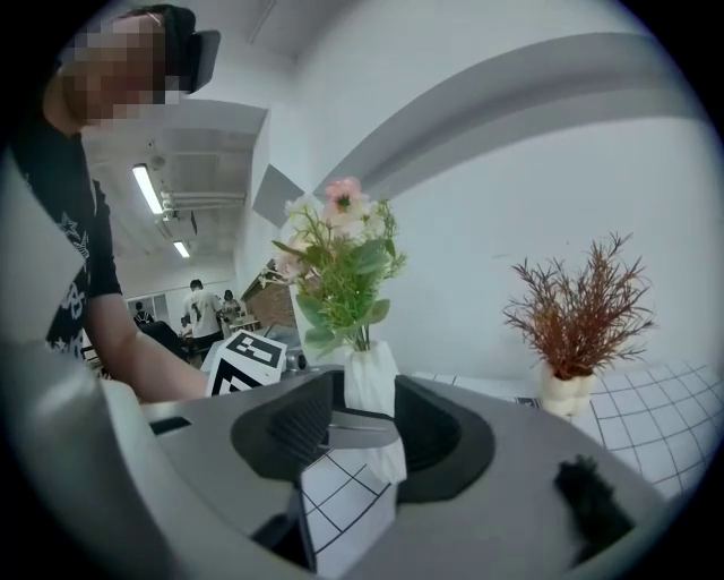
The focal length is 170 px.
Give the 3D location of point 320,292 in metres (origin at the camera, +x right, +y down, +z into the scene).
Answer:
(-0.041, 0.002, 0.158)

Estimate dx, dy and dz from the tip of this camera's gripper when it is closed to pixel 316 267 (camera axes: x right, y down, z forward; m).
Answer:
(-0.040, -0.075, 0.055)

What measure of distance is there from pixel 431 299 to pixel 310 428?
0.54m

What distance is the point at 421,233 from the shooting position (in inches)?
21.11

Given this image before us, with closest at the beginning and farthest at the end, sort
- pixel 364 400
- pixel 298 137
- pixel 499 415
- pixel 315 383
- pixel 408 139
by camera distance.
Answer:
pixel 499 415, pixel 315 383, pixel 364 400, pixel 408 139, pixel 298 137

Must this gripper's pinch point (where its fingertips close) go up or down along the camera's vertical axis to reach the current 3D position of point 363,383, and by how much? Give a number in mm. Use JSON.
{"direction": "down", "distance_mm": 36}

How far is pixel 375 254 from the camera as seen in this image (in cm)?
16.2

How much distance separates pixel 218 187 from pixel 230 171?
0.44m

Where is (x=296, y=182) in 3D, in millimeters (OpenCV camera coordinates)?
(-293, -468, 645)

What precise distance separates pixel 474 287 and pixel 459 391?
0.46 meters

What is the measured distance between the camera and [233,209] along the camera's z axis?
2.64 metres

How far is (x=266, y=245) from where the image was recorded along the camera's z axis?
1.55 metres

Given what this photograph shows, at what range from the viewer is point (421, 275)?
563 millimetres

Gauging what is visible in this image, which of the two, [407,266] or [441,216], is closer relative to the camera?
[441,216]

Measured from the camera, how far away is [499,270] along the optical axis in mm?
387

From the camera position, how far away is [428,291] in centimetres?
55.5

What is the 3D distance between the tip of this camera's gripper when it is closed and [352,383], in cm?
6.4

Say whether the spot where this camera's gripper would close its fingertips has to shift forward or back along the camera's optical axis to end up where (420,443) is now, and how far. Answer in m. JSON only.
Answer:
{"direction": "back", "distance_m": 0.037}

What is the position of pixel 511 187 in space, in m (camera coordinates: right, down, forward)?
(0.378, -0.265, 0.318)

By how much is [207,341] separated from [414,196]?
9.666 feet

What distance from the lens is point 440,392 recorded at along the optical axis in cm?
8.0

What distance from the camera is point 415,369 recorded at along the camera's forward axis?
638mm

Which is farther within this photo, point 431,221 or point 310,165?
point 310,165

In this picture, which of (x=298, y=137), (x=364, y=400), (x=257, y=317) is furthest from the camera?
(x=257, y=317)

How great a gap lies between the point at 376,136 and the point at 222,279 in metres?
5.40

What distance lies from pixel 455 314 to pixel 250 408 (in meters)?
0.55
